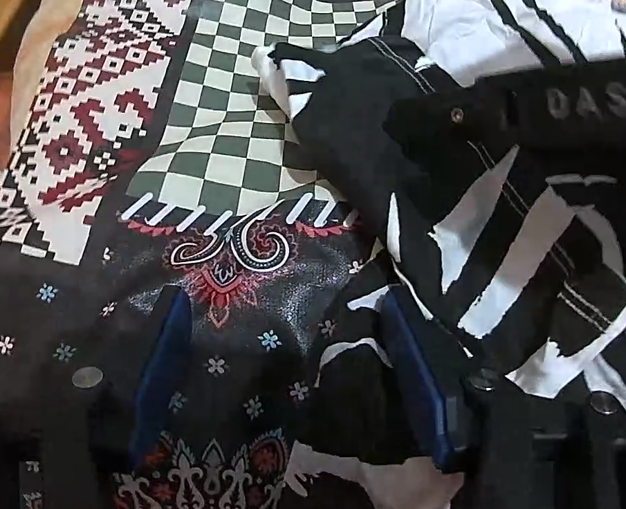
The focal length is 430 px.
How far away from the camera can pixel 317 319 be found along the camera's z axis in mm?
129

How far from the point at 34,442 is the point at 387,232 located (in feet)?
0.364

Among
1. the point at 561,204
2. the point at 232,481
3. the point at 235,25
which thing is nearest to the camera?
the point at 232,481

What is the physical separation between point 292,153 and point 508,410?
134 millimetres

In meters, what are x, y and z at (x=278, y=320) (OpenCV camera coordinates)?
(-0.010, 0.020, 0.125)

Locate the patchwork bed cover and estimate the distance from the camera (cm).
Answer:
(216, 104), 19.8 cm

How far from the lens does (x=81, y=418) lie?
6.4 centimetres

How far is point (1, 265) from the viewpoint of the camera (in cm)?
11.4

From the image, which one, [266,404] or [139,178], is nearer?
[266,404]

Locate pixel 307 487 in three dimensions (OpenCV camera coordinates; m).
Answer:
(-0.001, 0.063, 0.102)

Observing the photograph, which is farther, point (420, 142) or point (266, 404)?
point (420, 142)

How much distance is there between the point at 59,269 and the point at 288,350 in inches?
2.99

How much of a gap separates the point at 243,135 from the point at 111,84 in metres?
0.074

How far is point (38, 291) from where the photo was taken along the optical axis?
0.112 meters

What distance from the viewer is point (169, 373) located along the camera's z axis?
0.093 meters

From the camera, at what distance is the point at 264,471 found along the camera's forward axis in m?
0.108

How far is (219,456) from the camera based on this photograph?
10.3 cm

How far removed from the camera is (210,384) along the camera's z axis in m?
0.111
